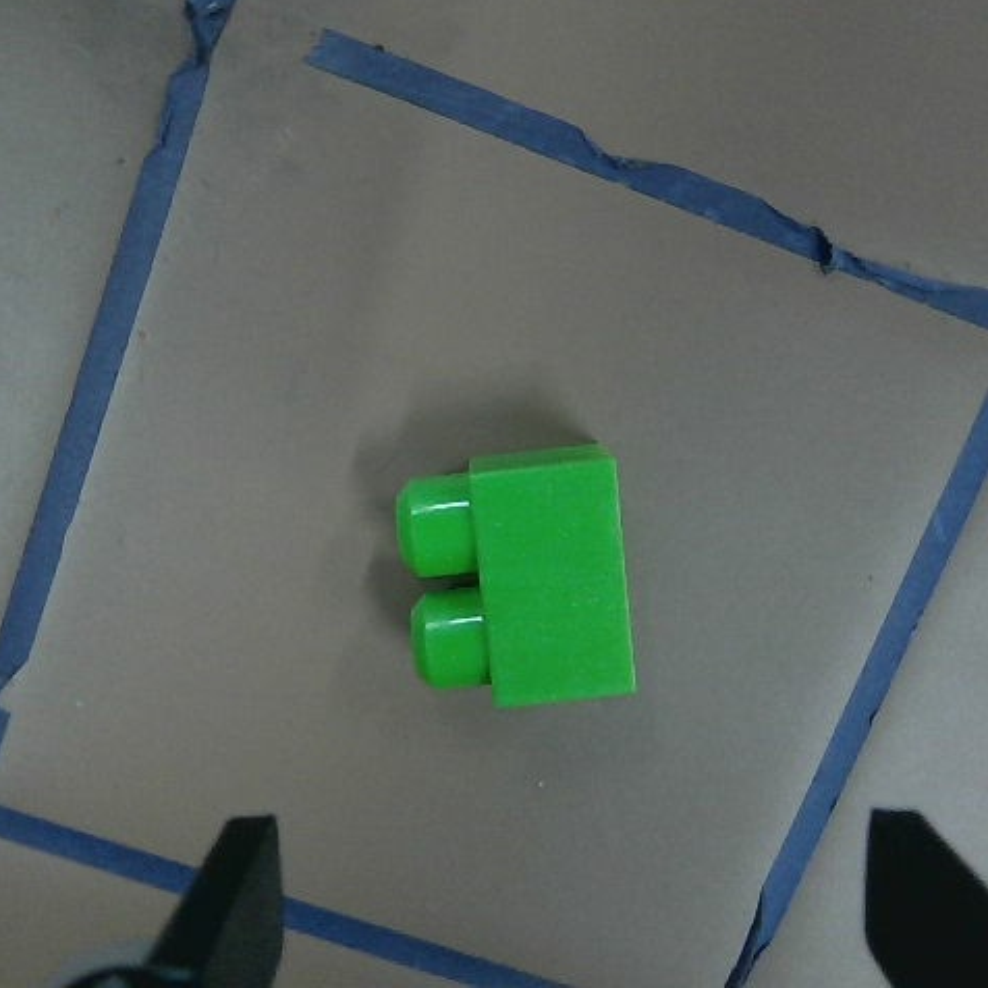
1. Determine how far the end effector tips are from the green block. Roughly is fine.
Around 0.09 meters to the green block.
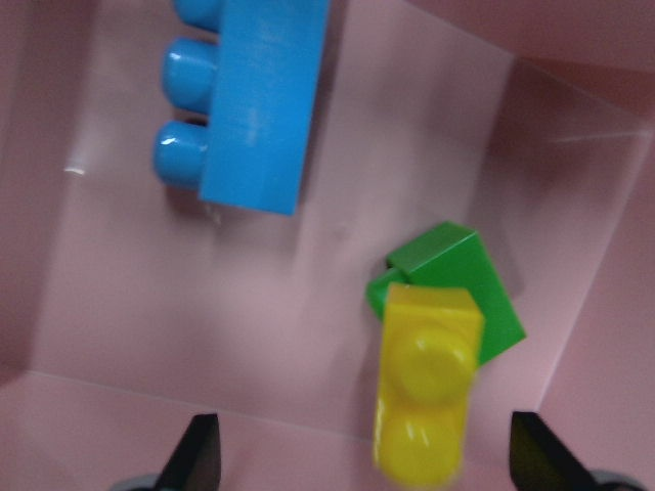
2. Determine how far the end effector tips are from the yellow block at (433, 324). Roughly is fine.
Around 0.04 meters to the yellow block at (433, 324).
